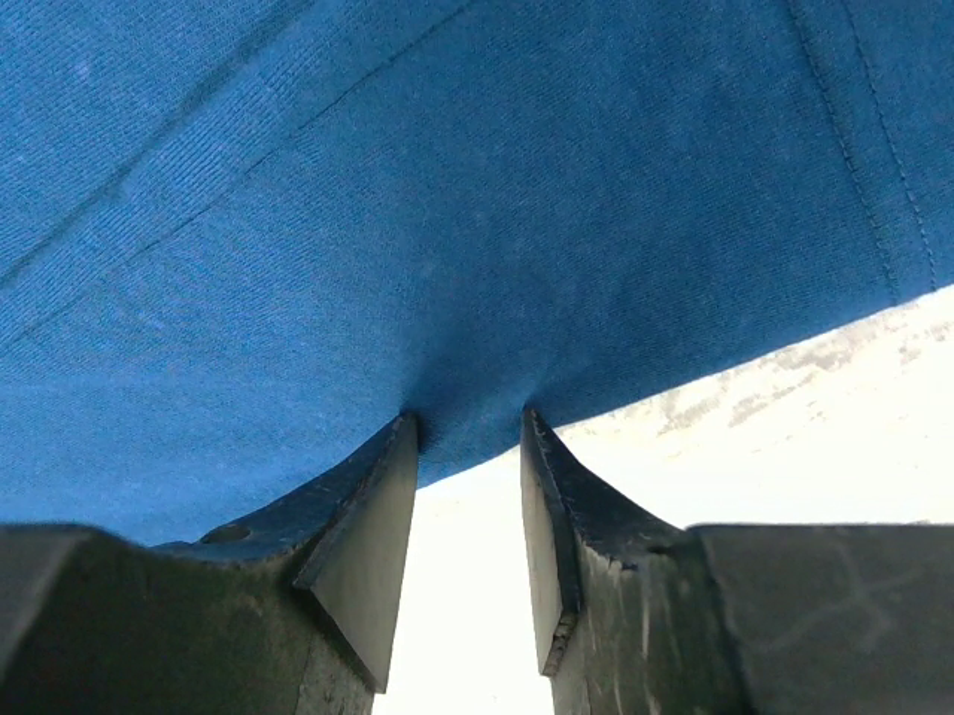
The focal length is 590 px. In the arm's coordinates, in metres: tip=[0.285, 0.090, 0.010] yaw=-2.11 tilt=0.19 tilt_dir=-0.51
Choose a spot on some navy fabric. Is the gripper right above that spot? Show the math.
Navy fabric: pixel (295, 222)
Where the gripper would land: (468, 427)
Error right in the picture ≈ -0.032 m
Error up in the picture ≈ 0.057 m
Picture right, in the arm's axes = (cos(yaw), sin(yaw)) = (cos(-2.11), sin(-2.11)) = (-0.513, -0.858)
Picture up, in the arm's axes = (-sin(yaw), cos(yaw)) = (0.858, -0.513)
Move = error right × picture right + error up × picture up = -0.032 × (-0.513, -0.858) + 0.057 × (0.858, -0.513) = (0.065, -0.002) m
Target = tip + move = (0.285, 0.090) + (0.065, -0.002) = (0.350, 0.088) m
Distance to move = √(0.065² + (-0.002)²) = 0.065 m
Lined up (within 0.02 m)? 0.065 ≥ 0.02, so no
